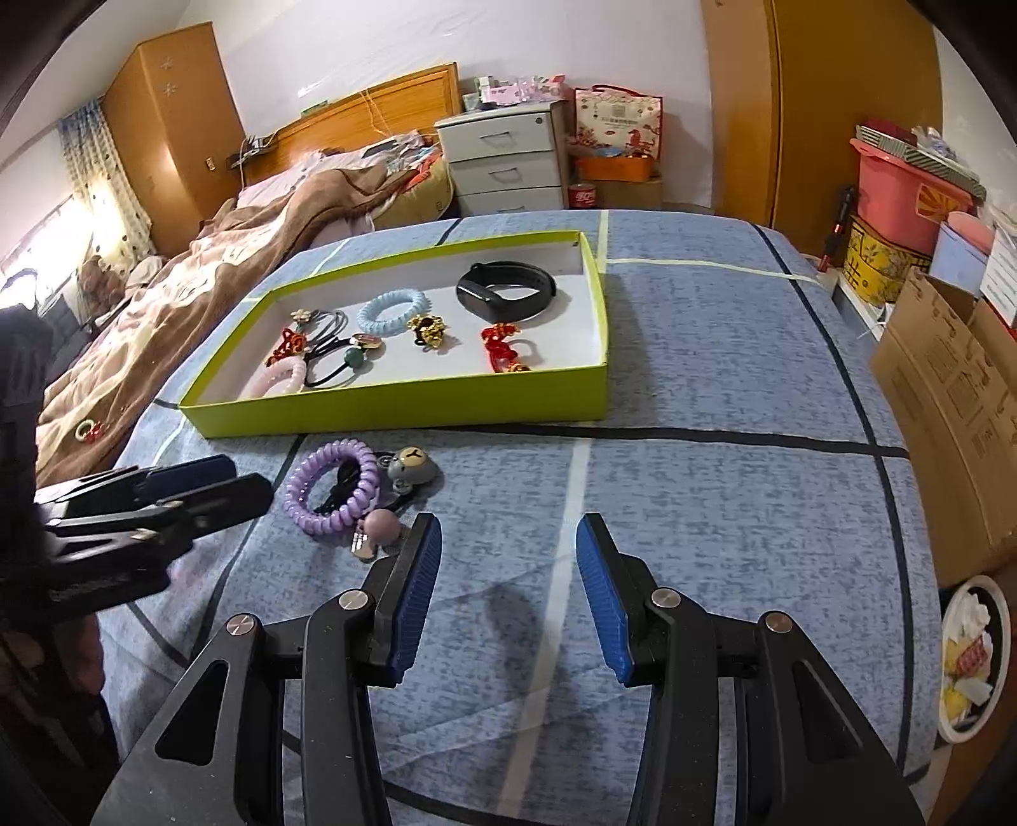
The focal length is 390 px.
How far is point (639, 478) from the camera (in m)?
0.154
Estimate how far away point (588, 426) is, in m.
0.176
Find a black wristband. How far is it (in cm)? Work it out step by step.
Position in the image: (475, 293)
Endpoints: (456, 292), (555, 292)
Apparent span = 555 - 456 = 99 px
Physical span ~ 6.4 cm
Depth = focal length * physical span / apparent span = 390 * 6.4 / 99 = 25.2 cm
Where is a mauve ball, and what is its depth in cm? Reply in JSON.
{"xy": [382, 528], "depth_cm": 14.9}
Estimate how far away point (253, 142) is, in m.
1.430
